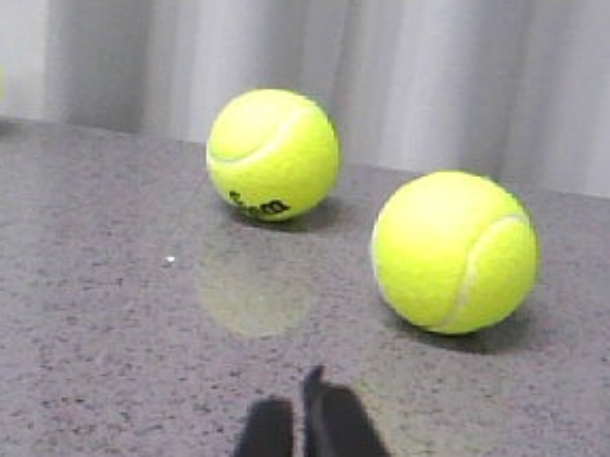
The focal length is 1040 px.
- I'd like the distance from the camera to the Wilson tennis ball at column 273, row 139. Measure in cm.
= 51
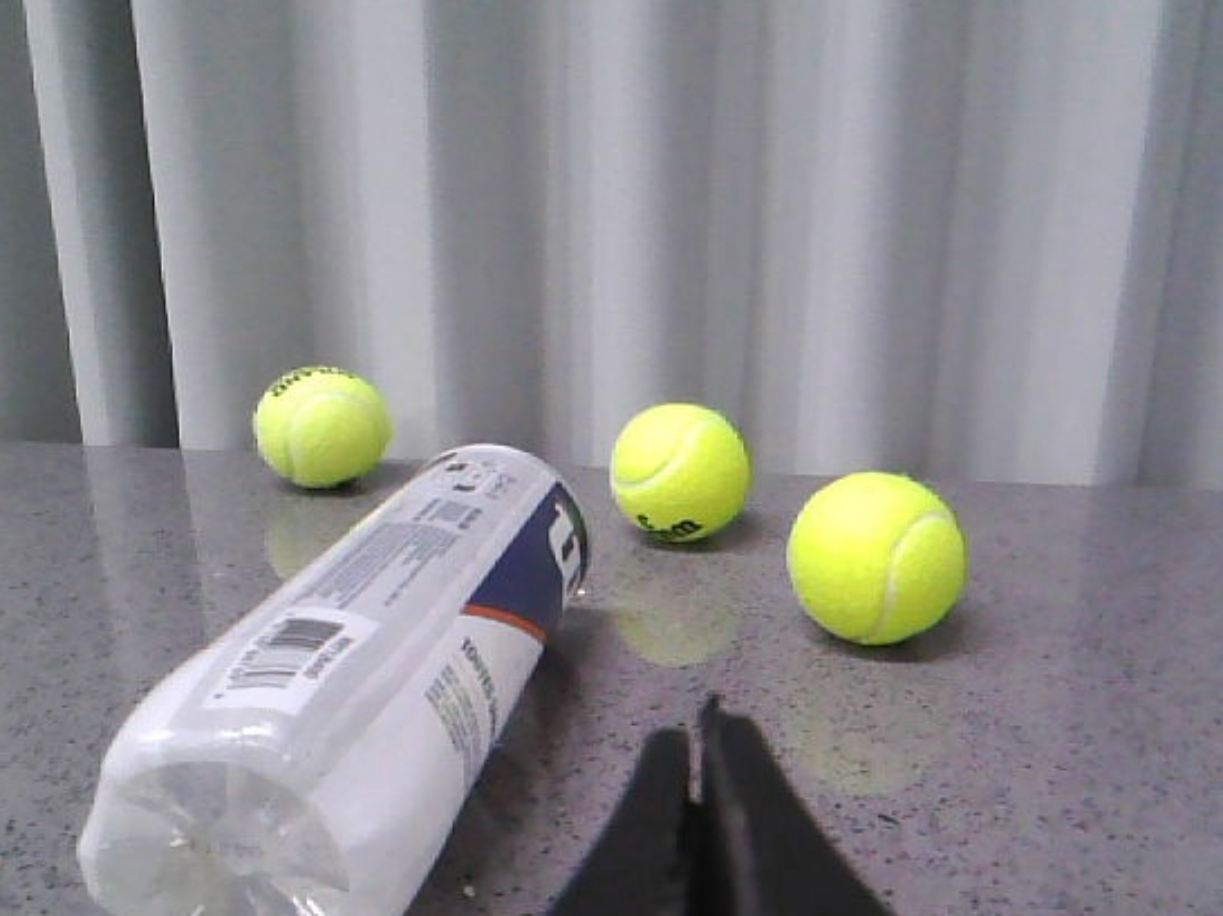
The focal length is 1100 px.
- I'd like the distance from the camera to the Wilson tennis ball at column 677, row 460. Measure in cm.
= 51
